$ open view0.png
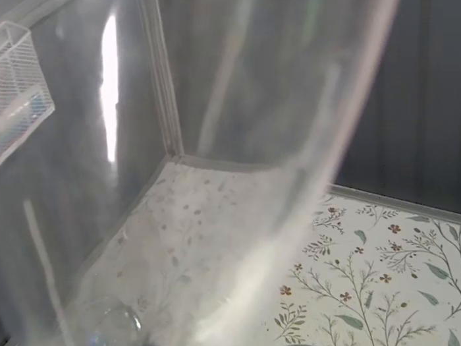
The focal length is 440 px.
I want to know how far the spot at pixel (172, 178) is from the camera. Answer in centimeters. roughly 11.5 cm
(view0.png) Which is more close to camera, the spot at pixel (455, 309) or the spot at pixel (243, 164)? the spot at pixel (243, 164)
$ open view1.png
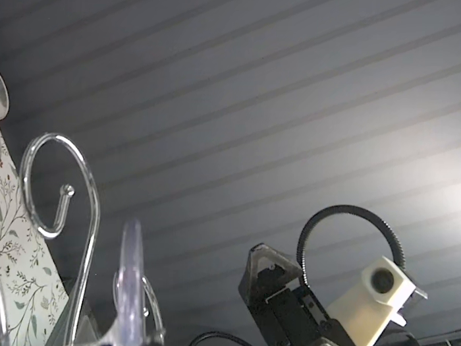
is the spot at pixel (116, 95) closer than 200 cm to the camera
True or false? true
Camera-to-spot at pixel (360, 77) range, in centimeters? roughly 79.0 cm
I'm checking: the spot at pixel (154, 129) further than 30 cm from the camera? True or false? true
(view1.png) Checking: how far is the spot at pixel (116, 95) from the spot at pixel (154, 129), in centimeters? roughly 9.2 cm
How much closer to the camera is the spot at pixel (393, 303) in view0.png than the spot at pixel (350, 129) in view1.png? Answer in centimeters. 13.9 cm
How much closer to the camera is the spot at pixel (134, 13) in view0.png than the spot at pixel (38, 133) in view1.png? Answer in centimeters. 69.0 cm
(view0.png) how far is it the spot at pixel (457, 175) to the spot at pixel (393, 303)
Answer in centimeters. roughly 24.5 cm
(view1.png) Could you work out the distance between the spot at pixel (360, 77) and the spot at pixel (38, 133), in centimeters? roughly 58.1 cm
